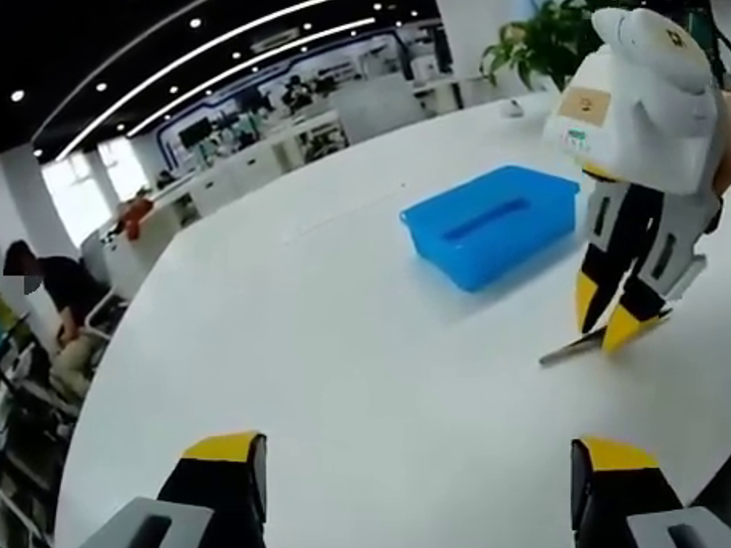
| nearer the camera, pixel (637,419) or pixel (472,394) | Pixel (637,419). |
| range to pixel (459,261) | 11.2 in. |
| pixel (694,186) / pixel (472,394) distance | 7.5 in. |
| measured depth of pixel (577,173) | 16.6 in. |
